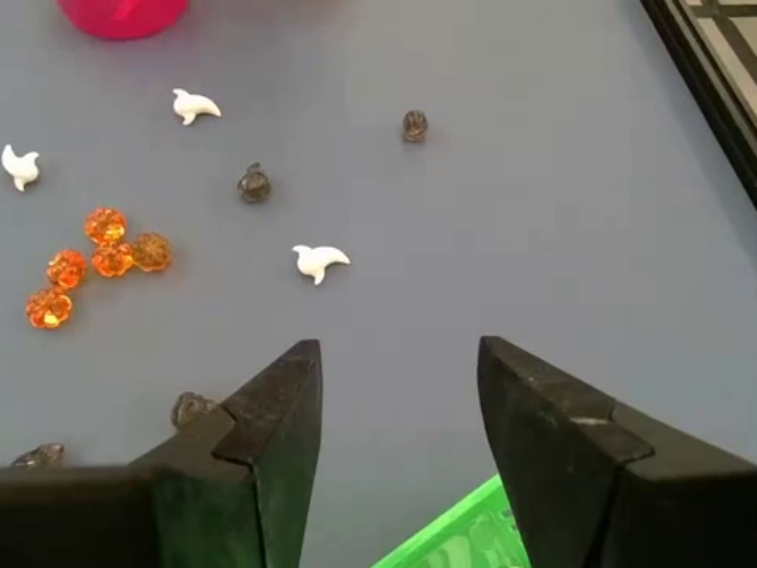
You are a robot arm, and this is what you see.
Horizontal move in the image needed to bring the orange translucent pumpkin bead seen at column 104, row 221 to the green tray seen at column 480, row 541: right.
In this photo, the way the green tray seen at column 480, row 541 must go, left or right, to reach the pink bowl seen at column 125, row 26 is left.
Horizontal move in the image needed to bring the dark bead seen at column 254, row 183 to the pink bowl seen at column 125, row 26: left.
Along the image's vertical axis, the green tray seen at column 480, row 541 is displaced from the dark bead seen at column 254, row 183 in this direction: down.
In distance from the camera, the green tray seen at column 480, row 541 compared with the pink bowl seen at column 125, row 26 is closer.
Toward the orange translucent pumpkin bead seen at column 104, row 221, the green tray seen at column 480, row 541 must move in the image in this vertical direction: up.
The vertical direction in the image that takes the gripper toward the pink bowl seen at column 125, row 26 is up.
